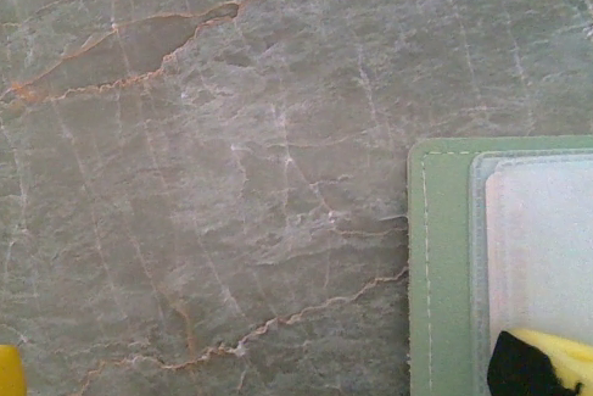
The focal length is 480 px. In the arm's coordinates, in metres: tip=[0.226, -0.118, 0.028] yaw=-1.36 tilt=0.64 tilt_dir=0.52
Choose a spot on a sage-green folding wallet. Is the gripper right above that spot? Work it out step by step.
Sage-green folding wallet: pixel (448, 313)
Going straight down, the gripper lands at: (276, 338)
Gap right in the image ≈ 0.039 m
Gap up in the image ≈ 0.007 m
Image right, in the arm's axes = (cos(yaw), sin(yaw)) = (cos(-1.36), sin(-1.36)) = (0.209, -0.978)
Image up, in the arm's axes = (-sin(yaw), cos(yaw)) = (0.978, 0.209)
Move = gap right × image right + gap up × image up = 0.039 × (0.209, -0.978) + 0.007 × (0.978, 0.209) = (0.015, -0.037) m
Goal = tip + move = (0.226, -0.118) + (0.015, -0.037) = (0.241, -0.155) m
Distance to move = √(0.015² + (-0.037)²) = 0.040 m
Lined up (within 0.02 m)? 0.040 ≥ 0.02, so no
